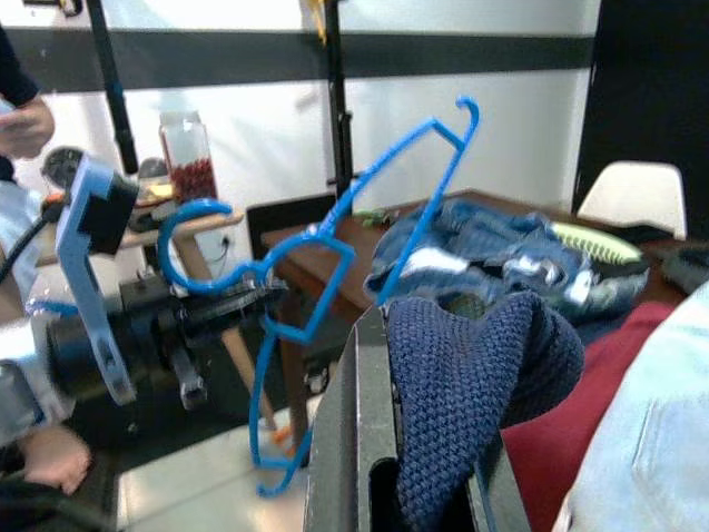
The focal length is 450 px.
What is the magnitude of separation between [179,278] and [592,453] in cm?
26.7

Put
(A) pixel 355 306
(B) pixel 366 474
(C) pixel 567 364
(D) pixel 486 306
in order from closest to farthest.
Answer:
(B) pixel 366 474 < (C) pixel 567 364 < (D) pixel 486 306 < (A) pixel 355 306

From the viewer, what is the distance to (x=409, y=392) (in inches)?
2.82

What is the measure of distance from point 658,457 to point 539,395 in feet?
0.745

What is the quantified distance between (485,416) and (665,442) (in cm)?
26.2

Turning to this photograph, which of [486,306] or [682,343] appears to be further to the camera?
[486,306]

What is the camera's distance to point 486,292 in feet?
1.455

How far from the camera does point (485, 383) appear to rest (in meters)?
0.071

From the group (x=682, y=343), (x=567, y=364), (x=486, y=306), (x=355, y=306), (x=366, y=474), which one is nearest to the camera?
(x=366, y=474)

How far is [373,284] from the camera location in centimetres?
57.2

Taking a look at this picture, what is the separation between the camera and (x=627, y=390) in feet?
0.940

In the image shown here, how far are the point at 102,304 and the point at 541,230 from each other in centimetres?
50.3

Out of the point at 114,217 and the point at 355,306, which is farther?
the point at 355,306

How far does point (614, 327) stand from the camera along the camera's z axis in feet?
1.309

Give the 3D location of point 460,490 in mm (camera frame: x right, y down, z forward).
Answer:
(15, 31, 63)

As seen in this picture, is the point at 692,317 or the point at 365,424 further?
the point at 692,317

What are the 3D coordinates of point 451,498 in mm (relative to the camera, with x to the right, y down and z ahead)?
(13, 32, 62)

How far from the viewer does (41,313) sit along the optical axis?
25.5 centimetres

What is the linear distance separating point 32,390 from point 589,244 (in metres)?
0.594

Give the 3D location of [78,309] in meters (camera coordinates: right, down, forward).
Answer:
(-0.143, 0.023, 0.232)

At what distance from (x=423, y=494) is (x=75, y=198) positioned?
20.9 centimetres

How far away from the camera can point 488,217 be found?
22.51 inches

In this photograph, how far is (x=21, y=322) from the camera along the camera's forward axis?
0.789 ft
